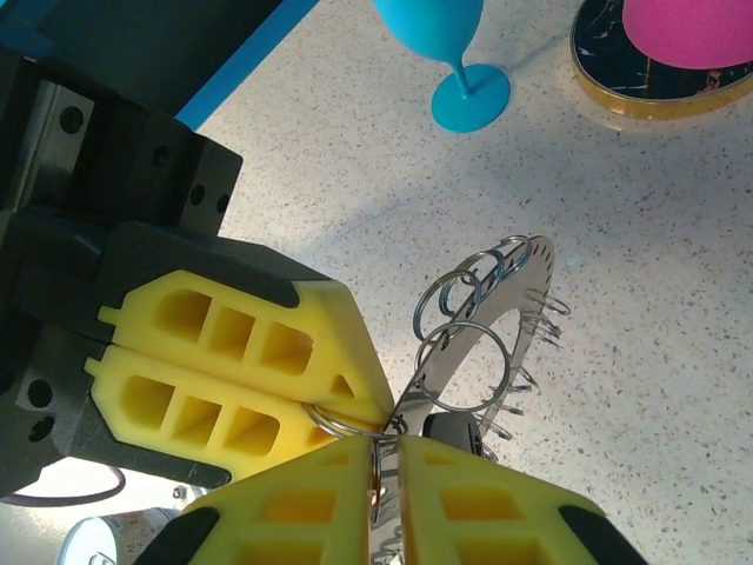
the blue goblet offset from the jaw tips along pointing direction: 29.9 centimetres
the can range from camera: 37.7 centimetres
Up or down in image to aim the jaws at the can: down
